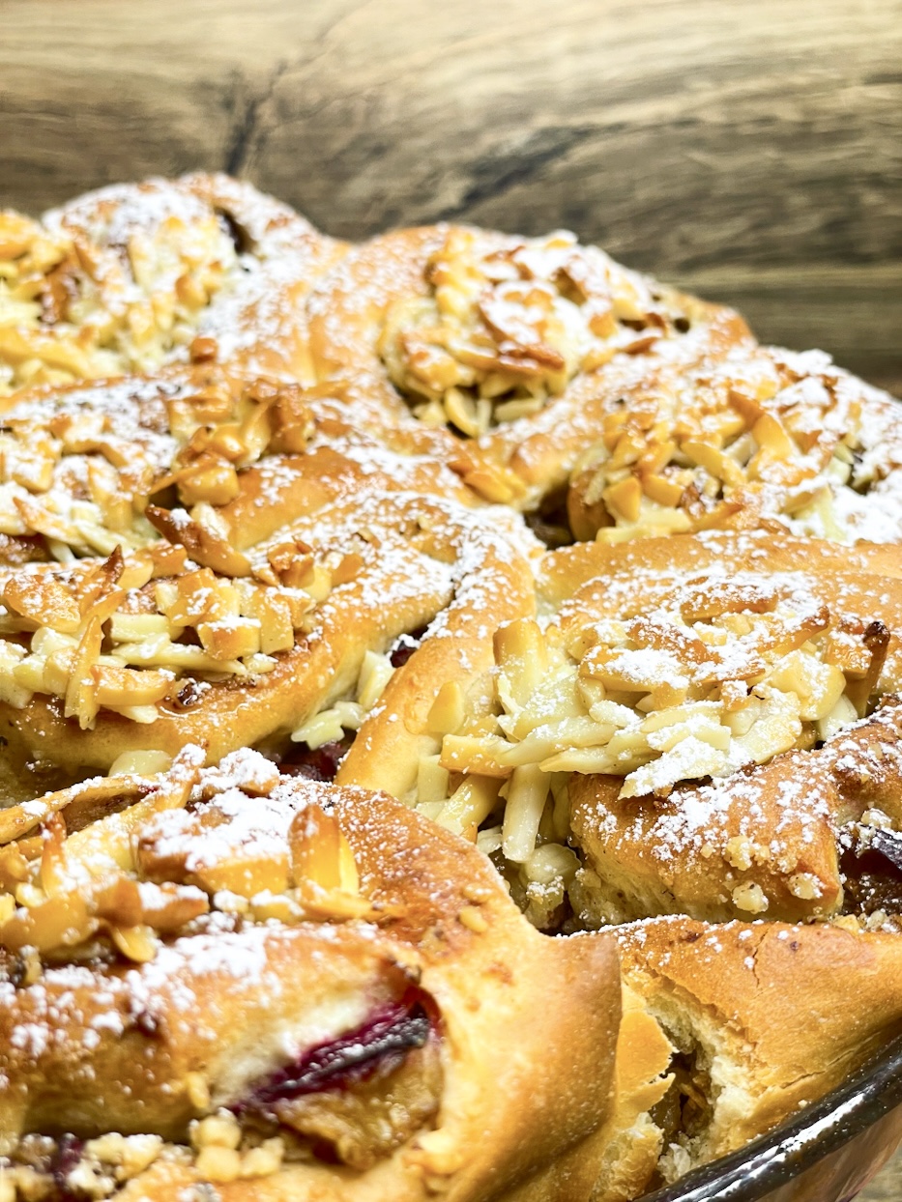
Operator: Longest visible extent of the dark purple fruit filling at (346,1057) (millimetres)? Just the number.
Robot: 25
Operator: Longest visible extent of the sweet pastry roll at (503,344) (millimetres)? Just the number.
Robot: 92
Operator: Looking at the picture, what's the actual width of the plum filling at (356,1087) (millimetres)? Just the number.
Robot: 14
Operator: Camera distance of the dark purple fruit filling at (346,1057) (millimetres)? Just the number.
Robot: 209
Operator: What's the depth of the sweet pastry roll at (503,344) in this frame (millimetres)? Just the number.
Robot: 367
